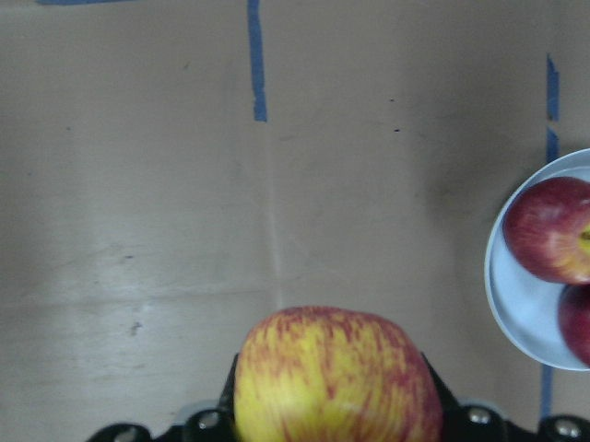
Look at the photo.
> camera to the surface at [195, 55] longer than camera to the surface at [373, 353]?
yep
> At what distance from the camera does the surface at [91, 158] appear? [centimeters] Just the number.
33.5
> Measure the surface at [195, 55] to the surface at [321, 277], straight line. [centimeters] Just the number.
20.1
